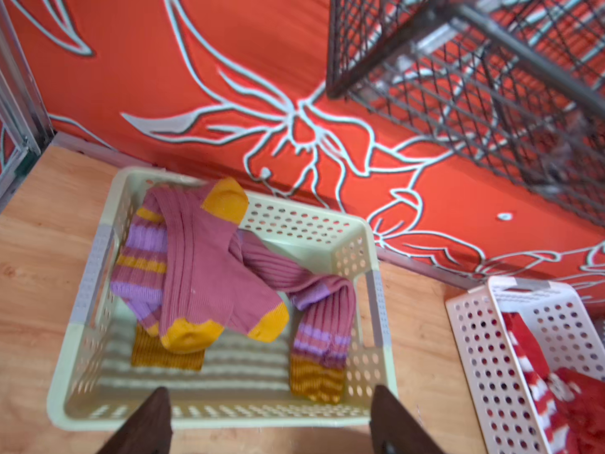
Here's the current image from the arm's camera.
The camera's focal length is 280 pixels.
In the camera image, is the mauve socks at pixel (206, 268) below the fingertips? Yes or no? No.
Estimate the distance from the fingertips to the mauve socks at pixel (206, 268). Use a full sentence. The mauve socks at pixel (206, 268) are located 7.4 inches from the end effector's fingertips.
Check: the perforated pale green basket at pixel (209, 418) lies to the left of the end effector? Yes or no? yes
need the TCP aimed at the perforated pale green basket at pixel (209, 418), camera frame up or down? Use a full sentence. In the camera picture, the jaws need to travel toward the perforated pale green basket at pixel (209, 418) by going down.
